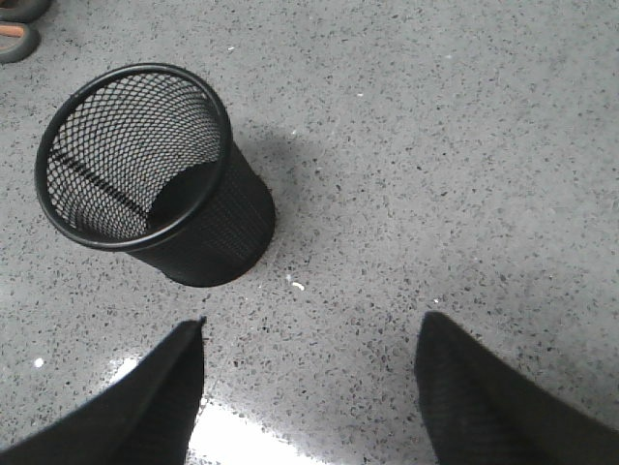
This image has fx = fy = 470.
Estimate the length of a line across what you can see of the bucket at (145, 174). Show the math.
Physical span: about 12.2 cm
Edge pixels: (49, 124), (275, 212)
Span in pixels = sqrt((275 - 49)^2 + (212 - 124)^2) = 243 px
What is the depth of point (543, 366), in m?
0.237
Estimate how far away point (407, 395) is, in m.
0.242
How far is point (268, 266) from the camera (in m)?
0.276
